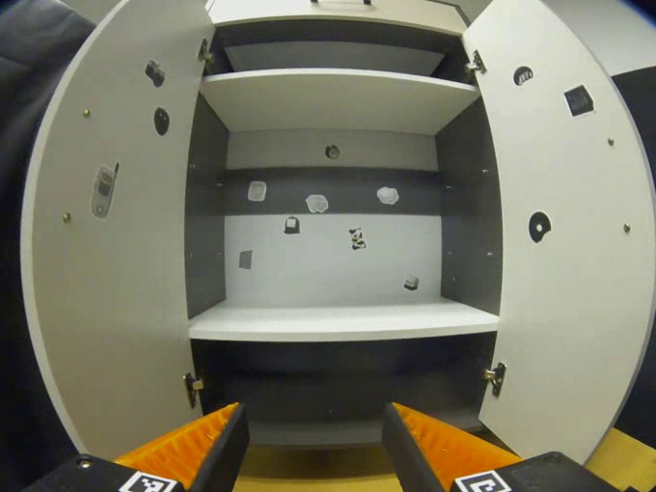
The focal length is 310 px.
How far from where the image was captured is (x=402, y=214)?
2.168ft

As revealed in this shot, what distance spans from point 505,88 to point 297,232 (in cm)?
50.2

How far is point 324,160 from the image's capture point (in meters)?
0.651

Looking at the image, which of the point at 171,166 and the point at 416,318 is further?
the point at 416,318

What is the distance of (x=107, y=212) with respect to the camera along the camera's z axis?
20.8cm

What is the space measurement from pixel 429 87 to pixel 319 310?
49.5 cm

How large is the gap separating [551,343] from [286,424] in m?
0.403

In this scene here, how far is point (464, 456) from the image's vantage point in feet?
0.260

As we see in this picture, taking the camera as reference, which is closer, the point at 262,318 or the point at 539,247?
the point at 539,247

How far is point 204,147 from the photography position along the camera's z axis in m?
0.481

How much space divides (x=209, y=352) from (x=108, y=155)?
1.261 ft

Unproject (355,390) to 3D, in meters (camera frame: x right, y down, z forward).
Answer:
(0.055, 0.309, 0.525)

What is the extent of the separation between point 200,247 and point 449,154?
21.18 inches

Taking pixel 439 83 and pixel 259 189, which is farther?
pixel 259 189

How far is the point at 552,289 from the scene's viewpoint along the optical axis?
28.8cm

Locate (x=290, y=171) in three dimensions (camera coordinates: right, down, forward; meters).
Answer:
(-0.078, -0.184, 0.644)

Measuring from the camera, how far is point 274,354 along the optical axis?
59.6cm

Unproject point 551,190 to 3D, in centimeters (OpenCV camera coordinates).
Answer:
(26.5, -8.3, 29.2)

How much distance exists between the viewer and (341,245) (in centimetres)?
64.7

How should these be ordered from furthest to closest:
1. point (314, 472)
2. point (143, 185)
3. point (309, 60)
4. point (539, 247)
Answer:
1. point (309, 60)
2. point (314, 472)
3. point (539, 247)
4. point (143, 185)

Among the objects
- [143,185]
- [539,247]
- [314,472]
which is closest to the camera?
[143,185]

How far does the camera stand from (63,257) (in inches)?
5.97

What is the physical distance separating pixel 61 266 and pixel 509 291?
49.5cm
